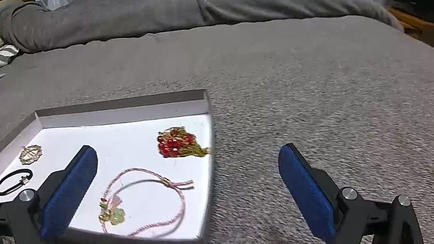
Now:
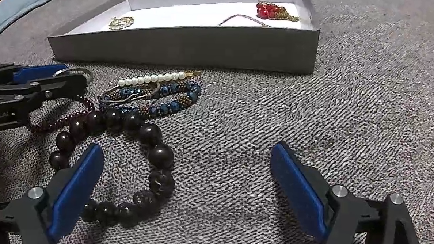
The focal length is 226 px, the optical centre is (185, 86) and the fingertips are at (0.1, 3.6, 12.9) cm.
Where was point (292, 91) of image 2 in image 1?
out of view
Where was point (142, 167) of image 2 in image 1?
out of view
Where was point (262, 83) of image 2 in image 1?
out of view
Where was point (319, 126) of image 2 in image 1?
out of view
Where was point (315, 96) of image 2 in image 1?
out of view
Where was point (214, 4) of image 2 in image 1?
[125, 124]
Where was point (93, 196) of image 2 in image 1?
out of view
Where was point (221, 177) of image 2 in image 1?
out of view
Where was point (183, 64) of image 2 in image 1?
out of view
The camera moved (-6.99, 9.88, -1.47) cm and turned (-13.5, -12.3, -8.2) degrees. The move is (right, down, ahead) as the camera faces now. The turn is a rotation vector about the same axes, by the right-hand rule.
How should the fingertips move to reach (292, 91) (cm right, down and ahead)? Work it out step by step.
In image 1: out of view, so can't triangulate
Depth ≈ 13.9 cm
Right of the camera ≈ 7.2 cm
Down from the camera ≈ 0.4 cm
From the fingertips = (right, down, depth) − fingertips = (7.2, 0.4, 13.9) − (0.1, 3.6, 12.9) = (7.1, -3.2, 1.0) cm
Would the fingertips close on that exact spot? no
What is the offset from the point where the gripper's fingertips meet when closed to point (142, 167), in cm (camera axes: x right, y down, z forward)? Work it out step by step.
In image 1: out of view, so can't triangulate
Depth ≈ 12.6 cm
Right of the camera ≈ -2.5 cm
Down from the camera ≈ 4.8 cm
From the fingertips = (right, down, depth) − fingertips = (-2.5, 4.8, 12.6) − (0.1, 3.6, 12.9) = (-2.6, 1.2, -0.3) cm
Would the fingertips close on that exact spot? maybe
